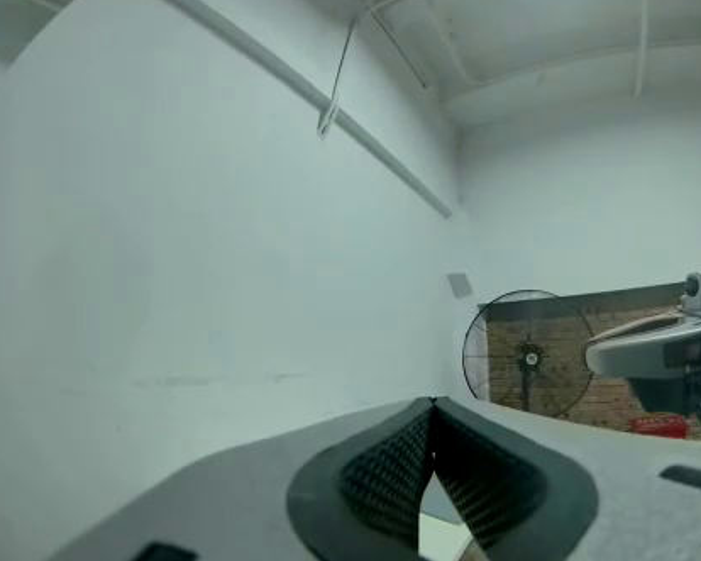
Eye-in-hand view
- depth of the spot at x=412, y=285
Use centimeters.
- From the lens, the spot at x=412, y=285 is about 143.8 centimeters away.
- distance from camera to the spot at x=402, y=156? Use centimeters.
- In camera coordinates, the spot at x=402, y=156 has a depth of 139.8 centimeters.
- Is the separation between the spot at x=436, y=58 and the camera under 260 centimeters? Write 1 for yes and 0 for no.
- 1
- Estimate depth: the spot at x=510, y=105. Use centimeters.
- From the lens, the spot at x=510, y=105 is about 170.4 centimeters away.
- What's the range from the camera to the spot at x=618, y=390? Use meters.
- In camera coordinates, the spot at x=618, y=390 has a depth of 1.009 meters.
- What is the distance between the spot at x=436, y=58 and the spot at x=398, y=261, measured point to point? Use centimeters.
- The actual distance between the spot at x=436, y=58 and the spot at x=398, y=261 is close to 181.9 centimeters.
